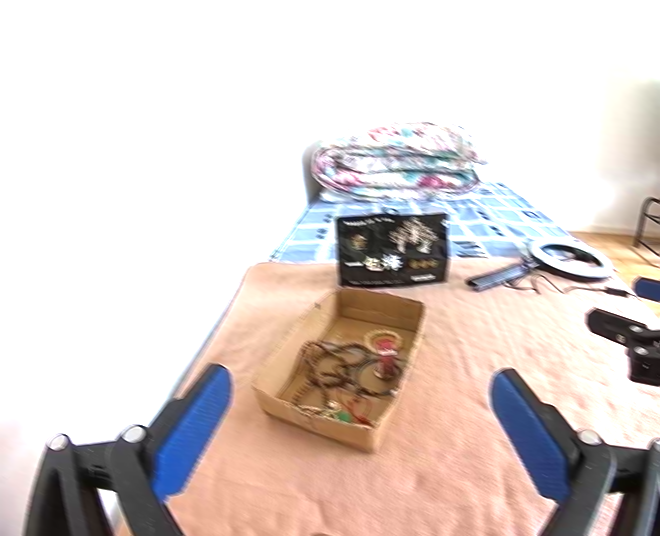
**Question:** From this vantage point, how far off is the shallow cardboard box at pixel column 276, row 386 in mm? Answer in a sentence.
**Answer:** That's 411 millimetres.

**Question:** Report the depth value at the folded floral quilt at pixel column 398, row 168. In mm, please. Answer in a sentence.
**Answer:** The camera is 1240 millimetres from the folded floral quilt at pixel column 398, row 168.

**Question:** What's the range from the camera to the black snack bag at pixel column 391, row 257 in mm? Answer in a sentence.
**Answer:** I'd say 634 millimetres.

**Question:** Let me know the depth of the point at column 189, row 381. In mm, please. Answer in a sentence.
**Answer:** I'd estimate 453 millimetres.

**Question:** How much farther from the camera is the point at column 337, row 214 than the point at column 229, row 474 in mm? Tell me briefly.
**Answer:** Something like 880 millimetres.

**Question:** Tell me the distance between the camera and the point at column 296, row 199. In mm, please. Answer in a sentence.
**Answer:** The depth is 1199 millimetres.

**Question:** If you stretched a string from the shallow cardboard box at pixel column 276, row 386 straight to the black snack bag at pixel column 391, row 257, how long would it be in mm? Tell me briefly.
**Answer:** About 354 millimetres apart.

